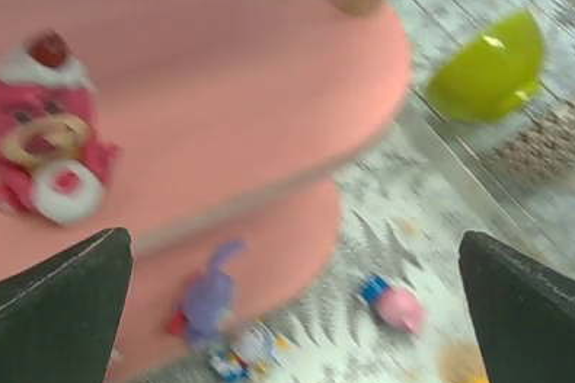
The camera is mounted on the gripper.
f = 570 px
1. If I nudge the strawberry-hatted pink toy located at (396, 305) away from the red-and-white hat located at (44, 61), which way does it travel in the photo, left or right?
Right
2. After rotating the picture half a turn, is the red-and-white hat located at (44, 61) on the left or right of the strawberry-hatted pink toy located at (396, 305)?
Right
